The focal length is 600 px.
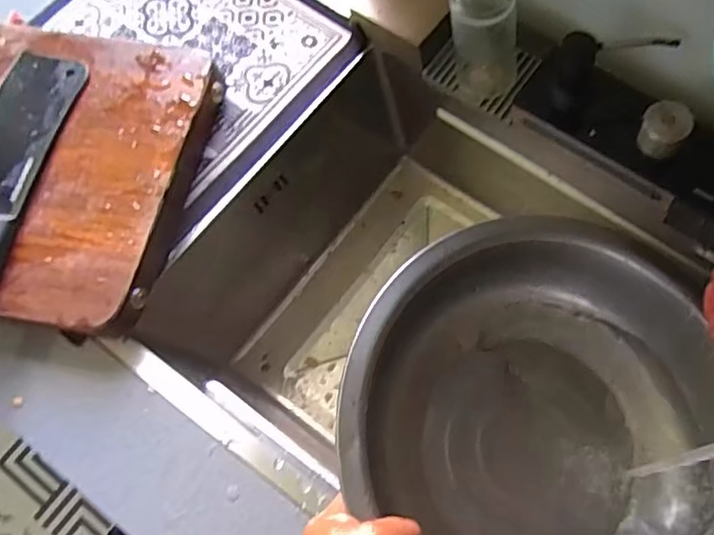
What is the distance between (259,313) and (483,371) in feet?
0.967

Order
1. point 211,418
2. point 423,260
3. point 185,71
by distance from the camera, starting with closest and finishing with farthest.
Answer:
point 423,260 < point 211,418 < point 185,71

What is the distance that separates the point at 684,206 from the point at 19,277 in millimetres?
553

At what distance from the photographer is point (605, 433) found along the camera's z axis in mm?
497

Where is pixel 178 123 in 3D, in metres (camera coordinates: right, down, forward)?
(-0.153, -0.129, 0.583)

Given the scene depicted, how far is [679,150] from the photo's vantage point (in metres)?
0.455

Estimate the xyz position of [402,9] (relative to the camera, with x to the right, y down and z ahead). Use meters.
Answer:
(0.050, -0.262, 0.614)

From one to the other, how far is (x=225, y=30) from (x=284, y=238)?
22.2 centimetres

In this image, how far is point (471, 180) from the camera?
74.3 cm

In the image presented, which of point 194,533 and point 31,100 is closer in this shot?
point 194,533

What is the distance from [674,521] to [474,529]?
16.8 centimetres

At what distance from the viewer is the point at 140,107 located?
0.595 m

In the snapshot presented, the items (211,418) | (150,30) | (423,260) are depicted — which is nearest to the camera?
(423,260)

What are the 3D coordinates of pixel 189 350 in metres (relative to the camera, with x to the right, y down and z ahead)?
(-0.170, 0.089, 0.681)

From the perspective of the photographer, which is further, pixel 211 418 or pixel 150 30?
pixel 150 30

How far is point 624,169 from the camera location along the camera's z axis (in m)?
0.485

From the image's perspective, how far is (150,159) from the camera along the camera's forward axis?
1.880 feet

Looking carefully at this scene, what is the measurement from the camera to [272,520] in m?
0.476

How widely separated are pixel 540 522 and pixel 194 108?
478 millimetres

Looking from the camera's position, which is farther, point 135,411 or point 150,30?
point 150,30

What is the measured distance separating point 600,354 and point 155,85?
48.4cm

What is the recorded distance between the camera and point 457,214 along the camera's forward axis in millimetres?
744

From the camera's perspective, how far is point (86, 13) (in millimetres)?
689
